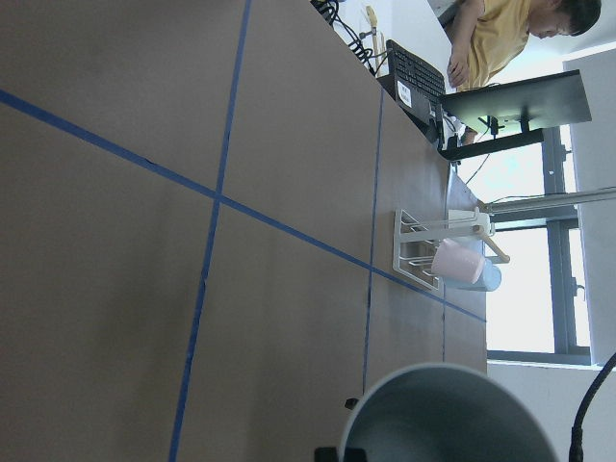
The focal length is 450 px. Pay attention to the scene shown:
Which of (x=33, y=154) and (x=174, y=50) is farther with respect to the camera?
(x=174, y=50)

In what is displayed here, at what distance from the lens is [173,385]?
463 mm

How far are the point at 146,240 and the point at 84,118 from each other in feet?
0.417

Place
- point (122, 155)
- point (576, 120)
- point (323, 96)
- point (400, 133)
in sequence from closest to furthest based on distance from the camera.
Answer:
point (122, 155) → point (323, 96) → point (400, 133) → point (576, 120)

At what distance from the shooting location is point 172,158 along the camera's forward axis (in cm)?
49.0

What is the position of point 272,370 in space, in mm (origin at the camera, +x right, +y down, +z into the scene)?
(-47, 180, 591)

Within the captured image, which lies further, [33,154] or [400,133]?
[400,133]

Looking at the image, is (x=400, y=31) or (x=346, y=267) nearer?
(x=346, y=267)

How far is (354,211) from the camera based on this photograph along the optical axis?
80.9cm

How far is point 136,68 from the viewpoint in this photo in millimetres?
462

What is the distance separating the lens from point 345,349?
0.740m

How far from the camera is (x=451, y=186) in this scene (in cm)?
128.9

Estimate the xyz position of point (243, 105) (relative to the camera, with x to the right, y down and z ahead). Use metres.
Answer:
(-0.087, -0.169, 0.591)

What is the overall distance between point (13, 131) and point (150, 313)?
201 millimetres

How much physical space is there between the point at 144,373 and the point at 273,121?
14.84 inches

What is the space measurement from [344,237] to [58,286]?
0.481 metres

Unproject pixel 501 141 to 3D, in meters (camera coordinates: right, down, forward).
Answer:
(0.561, -0.266, 1.300)

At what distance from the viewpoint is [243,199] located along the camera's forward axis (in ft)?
1.882

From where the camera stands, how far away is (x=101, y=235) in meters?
0.415

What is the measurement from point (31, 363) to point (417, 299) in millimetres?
802

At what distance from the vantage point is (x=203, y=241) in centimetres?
51.3

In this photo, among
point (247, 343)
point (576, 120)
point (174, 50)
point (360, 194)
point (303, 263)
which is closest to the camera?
point (174, 50)

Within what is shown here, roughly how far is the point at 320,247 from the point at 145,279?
0.318 meters
